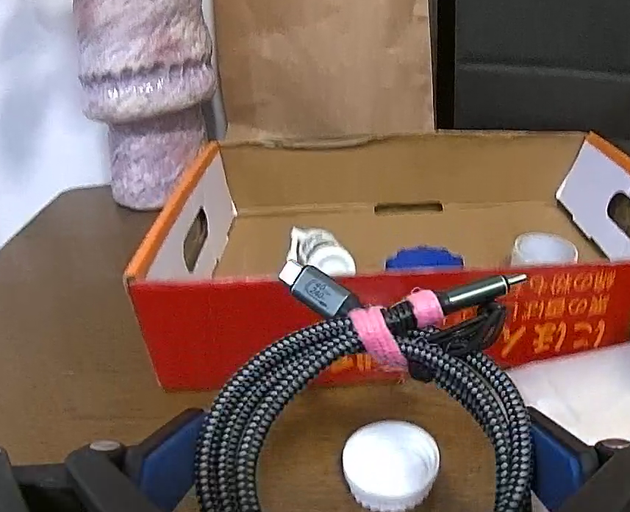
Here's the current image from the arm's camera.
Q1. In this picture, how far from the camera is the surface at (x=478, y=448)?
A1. The camera is 23.8 cm from the surface at (x=478, y=448).

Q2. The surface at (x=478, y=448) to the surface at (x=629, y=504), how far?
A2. About 17.6 cm, straight-line.

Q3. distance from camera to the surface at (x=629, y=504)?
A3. About 7.1 cm.

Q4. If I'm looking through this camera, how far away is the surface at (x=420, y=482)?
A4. Around 20.7 cm.

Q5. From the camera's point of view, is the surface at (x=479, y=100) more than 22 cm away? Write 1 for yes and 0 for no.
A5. 1

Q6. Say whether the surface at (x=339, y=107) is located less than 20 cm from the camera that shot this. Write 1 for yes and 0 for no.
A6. 0

